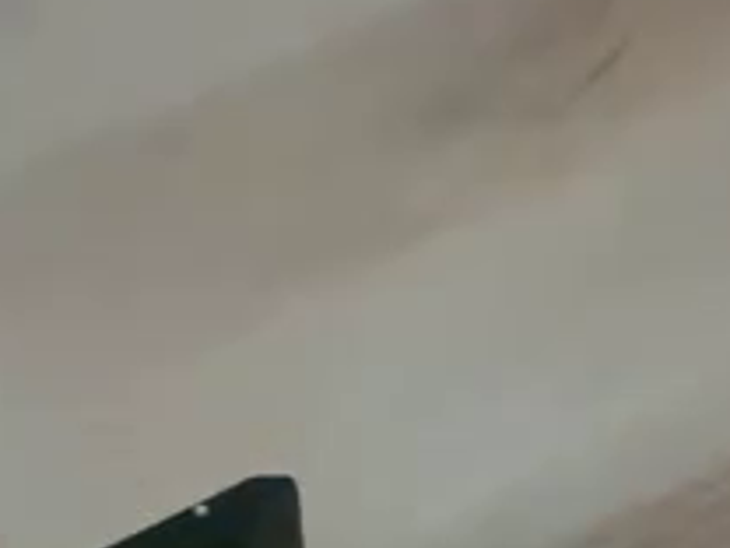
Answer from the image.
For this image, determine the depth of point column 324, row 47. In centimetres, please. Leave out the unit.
20.4

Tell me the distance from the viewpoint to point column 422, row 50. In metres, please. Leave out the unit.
0.202

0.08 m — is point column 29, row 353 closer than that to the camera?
No

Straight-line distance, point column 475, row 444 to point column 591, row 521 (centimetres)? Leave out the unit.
2.1

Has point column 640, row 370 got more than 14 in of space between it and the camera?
No

